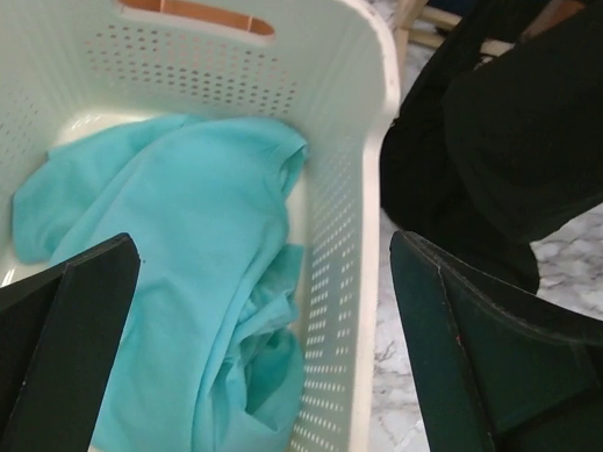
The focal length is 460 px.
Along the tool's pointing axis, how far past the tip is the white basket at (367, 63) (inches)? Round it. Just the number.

7

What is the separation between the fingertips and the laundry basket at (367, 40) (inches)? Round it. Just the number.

8

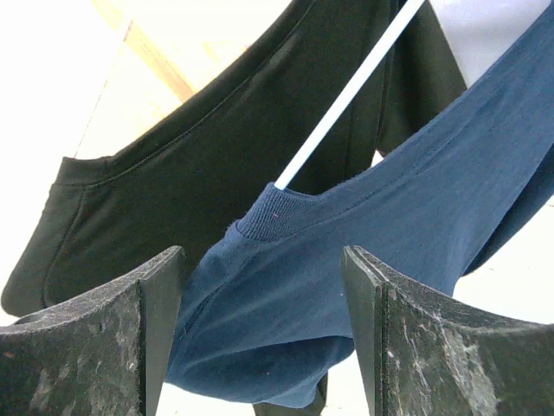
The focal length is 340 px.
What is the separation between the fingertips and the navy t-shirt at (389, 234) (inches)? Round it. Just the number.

3

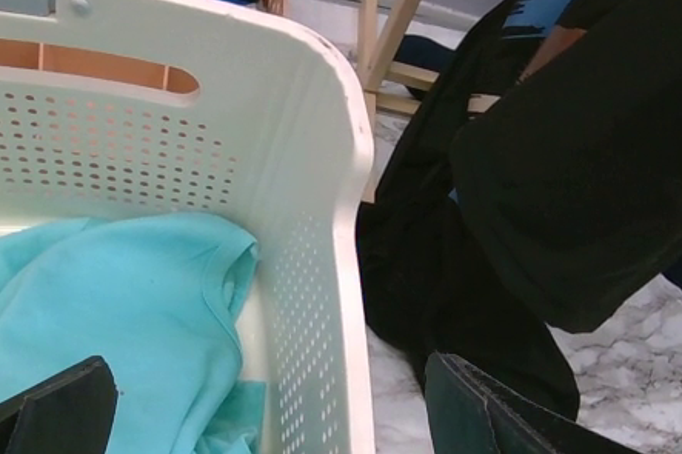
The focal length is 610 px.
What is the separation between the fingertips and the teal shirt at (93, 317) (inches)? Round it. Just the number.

9

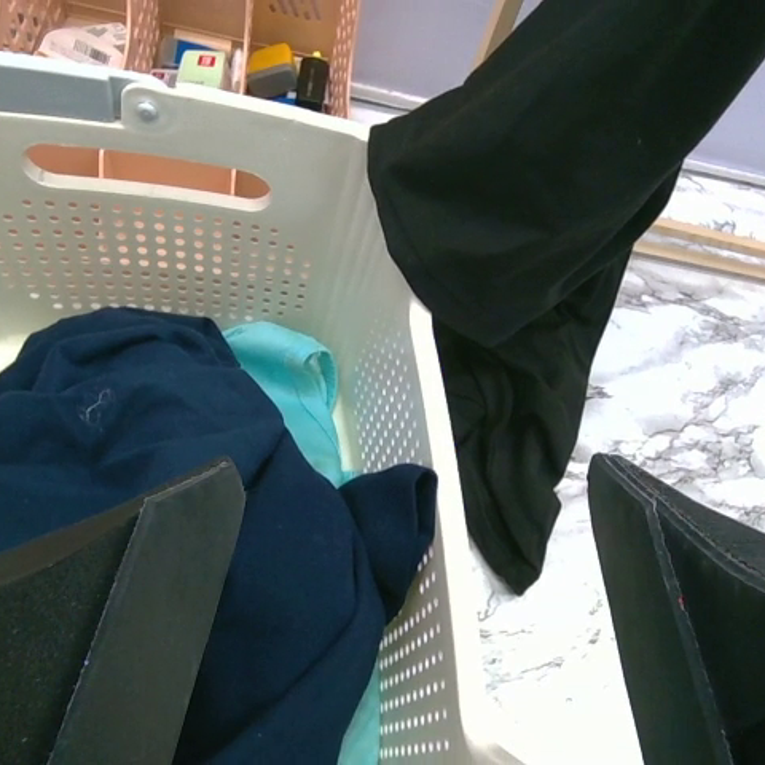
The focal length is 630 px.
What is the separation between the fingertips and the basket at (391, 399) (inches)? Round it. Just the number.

7

